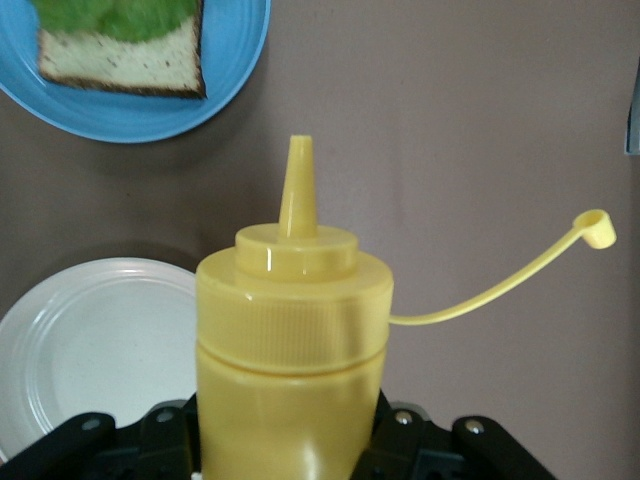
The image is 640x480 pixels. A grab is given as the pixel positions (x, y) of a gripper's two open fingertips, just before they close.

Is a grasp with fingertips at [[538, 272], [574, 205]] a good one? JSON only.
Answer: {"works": true}

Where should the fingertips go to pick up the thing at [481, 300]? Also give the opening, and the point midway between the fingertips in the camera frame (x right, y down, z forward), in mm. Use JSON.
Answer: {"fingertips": [[450, 285], [474, 326]], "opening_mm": 44, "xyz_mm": [118, 54, 327]}

